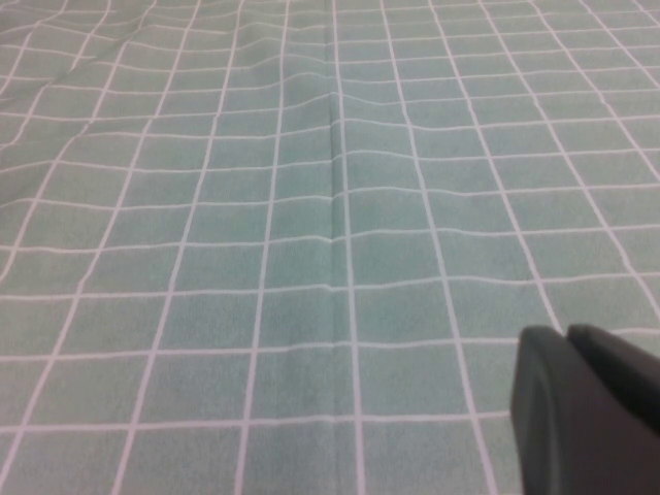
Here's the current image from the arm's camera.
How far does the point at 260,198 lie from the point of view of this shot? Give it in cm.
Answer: 37.9
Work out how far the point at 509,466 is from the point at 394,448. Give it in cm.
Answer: 5.8
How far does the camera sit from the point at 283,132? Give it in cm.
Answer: 43.5
